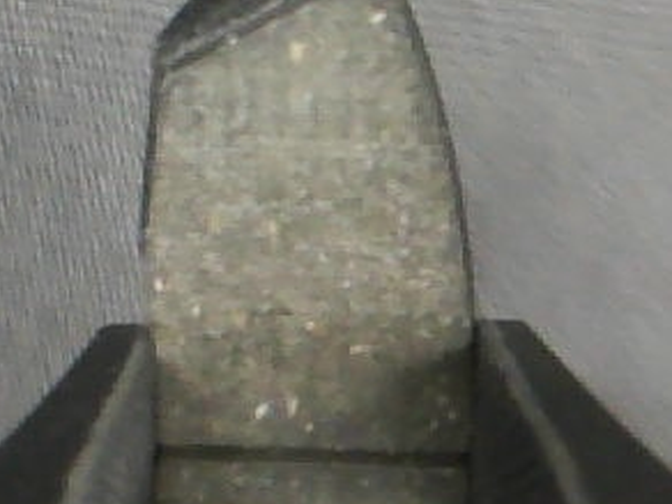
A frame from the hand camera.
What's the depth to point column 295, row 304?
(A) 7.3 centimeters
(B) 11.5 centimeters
(B) 11.5 centimeters
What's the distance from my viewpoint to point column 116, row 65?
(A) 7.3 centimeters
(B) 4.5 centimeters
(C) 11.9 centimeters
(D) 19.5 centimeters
(D) 19.5 centimeters
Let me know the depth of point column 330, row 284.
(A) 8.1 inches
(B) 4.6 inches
(B) 4.6 inches
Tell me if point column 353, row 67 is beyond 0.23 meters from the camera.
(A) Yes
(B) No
(B) No
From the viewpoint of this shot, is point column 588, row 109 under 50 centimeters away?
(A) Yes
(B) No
(A) Yes
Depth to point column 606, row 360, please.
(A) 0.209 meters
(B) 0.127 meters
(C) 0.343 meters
(A) 0.209 meters
